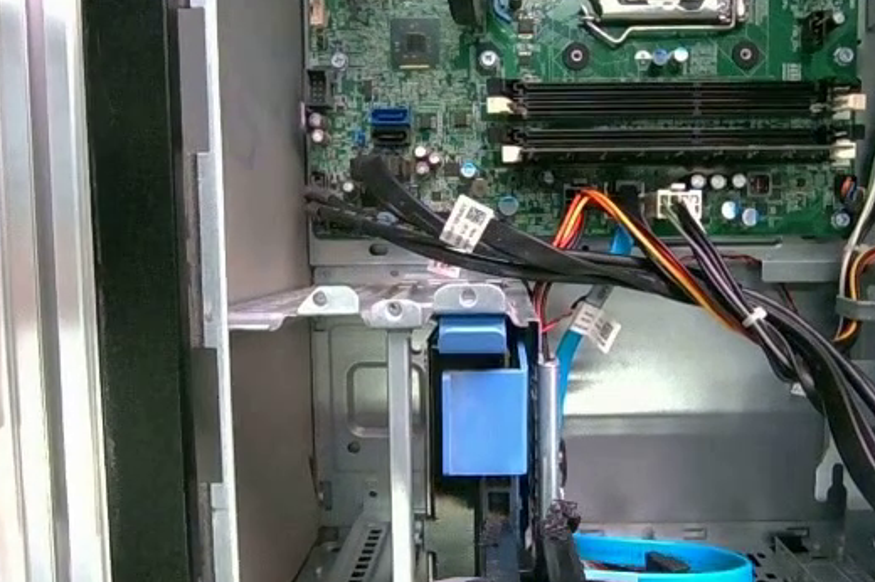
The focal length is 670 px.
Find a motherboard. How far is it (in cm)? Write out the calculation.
Position in the image: (537, 37)
Opposite edges: (308, 55), (855, 55)
Apparent size = 855 - 308 = 547 px
Physical size ≈ 24.3 cm
Distance from the camera = focal length × physical size / apparent size = 670 × 24.3 / 547 = 29.8 cm
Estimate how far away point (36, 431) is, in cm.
33.1
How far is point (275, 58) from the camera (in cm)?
25.6
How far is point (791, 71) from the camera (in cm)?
29.5
